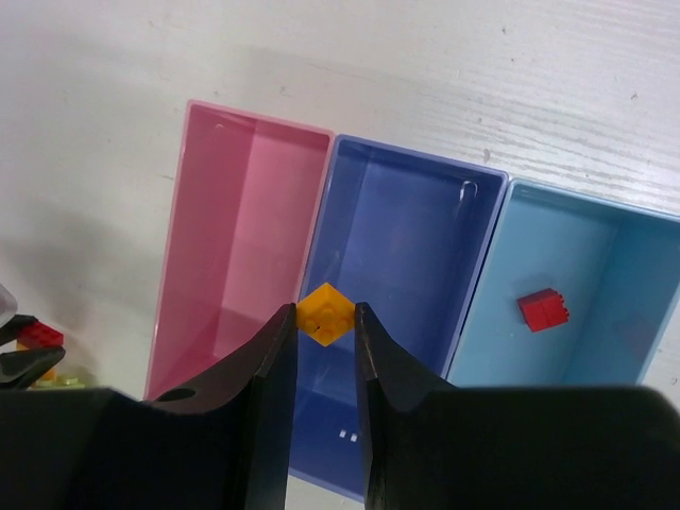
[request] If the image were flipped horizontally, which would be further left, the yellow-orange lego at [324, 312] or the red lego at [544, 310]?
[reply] The red lego.
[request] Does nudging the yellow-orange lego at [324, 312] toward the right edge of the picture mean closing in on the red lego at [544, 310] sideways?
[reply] Yes.
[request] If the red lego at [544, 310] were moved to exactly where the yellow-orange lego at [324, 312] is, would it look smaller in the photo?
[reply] No.
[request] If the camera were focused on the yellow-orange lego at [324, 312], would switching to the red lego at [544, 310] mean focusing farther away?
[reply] Yes.
